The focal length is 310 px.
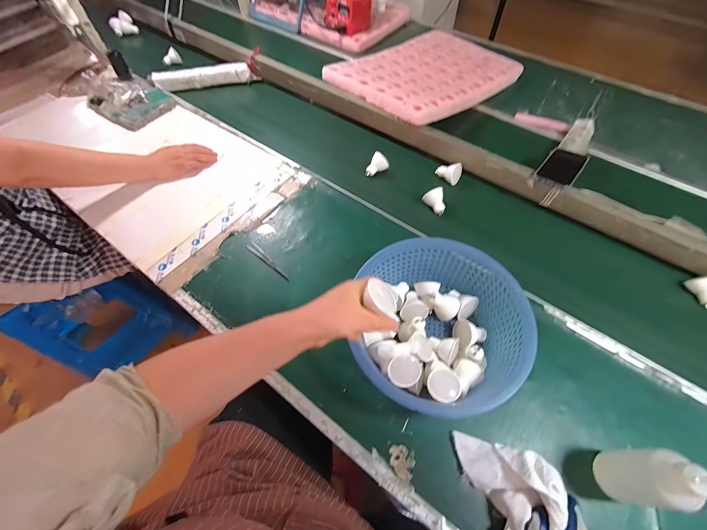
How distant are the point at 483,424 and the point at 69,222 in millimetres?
1002

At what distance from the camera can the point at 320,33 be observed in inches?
45.39

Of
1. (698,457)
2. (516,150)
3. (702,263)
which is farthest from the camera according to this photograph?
(516,150)

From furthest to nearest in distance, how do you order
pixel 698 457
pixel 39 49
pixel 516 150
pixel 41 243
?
pixel 39 49
pixel 516 150
pixel 41 243
pixel 698 457

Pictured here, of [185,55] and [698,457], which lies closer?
[698,457]

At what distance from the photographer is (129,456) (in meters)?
0.27

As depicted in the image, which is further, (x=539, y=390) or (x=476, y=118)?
(x=476, y=118)

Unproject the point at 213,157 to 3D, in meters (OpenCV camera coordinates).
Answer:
(-0.360, -0.275, 0.804)

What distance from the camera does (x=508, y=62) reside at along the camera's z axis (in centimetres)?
102.7

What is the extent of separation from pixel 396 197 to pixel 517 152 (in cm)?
42.2

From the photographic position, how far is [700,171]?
77.7cm

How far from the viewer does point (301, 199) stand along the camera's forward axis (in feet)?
2.42

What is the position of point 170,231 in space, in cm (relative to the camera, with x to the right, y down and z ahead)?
(-39.3, -7.2, 67.4)

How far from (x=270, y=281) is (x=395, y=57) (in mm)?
853

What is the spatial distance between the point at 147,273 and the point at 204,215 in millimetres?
168

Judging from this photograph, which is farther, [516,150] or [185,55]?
[185,55]

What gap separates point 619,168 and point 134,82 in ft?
4.54

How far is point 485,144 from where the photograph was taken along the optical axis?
93.9 cm

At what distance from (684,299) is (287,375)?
0.79 m

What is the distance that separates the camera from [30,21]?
1032 millimetres

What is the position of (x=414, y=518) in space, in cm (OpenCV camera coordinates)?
(8.3, 34.2, 42.2)

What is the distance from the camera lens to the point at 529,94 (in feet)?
3.20

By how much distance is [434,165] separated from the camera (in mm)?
787
